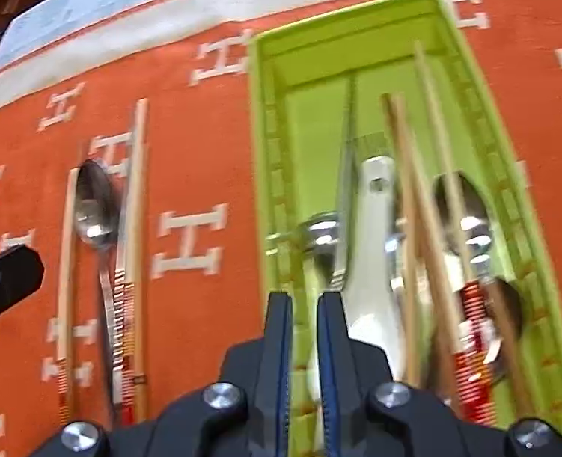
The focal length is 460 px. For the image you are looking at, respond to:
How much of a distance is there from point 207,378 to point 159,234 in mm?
98

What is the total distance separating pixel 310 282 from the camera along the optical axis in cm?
23.5

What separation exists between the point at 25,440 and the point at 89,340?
0.320 feet

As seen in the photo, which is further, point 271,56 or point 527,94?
point 271,56

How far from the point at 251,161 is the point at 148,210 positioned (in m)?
0.08

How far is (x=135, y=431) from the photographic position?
0.08 m

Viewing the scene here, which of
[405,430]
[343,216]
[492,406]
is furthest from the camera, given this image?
[343,216]

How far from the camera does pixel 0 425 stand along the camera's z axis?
276mm

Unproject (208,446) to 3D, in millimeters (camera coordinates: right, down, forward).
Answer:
(-13, 38, 74)

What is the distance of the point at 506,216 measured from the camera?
0.645 ft

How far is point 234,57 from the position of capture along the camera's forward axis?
0.33m

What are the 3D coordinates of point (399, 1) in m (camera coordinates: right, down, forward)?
(0.069, -0.133, 0.240)

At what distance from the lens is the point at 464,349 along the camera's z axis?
0.18m

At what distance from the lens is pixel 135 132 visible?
32.9 cm

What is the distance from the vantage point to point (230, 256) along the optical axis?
0.26 meters

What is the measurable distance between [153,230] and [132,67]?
0.17 meters

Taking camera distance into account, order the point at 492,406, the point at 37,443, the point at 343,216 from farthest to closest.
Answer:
the point at 37,443 → the point at 343,216 → the point at 492,406

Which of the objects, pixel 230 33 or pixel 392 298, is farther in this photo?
pixel 230 33

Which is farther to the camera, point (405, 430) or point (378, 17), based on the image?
point (378, 17)

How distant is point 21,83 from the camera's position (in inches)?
17.47

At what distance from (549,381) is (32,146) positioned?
1.420 ft

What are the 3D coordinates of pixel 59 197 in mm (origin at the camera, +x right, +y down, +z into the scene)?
(-178, -22, 339)

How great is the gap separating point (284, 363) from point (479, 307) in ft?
0.43
